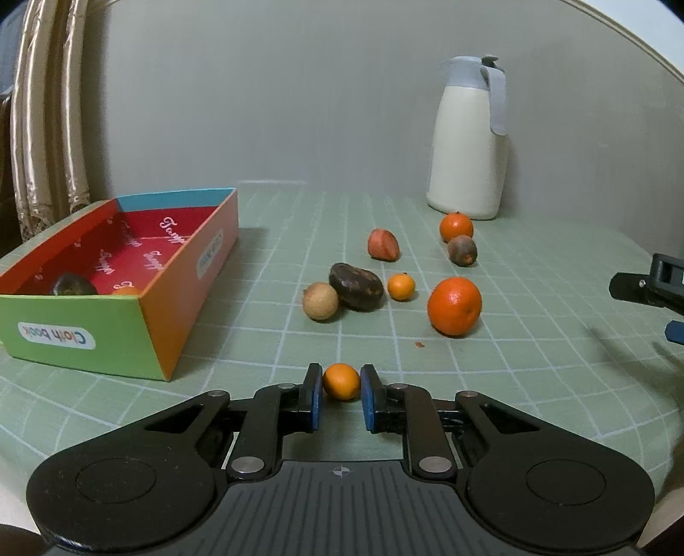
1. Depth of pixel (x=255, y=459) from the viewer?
~62mm
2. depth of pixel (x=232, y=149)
~557mm
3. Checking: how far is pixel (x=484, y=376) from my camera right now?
~178mm
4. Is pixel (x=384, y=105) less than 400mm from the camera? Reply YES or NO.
NO
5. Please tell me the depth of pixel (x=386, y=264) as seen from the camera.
~310mm
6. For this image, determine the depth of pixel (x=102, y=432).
~121mm
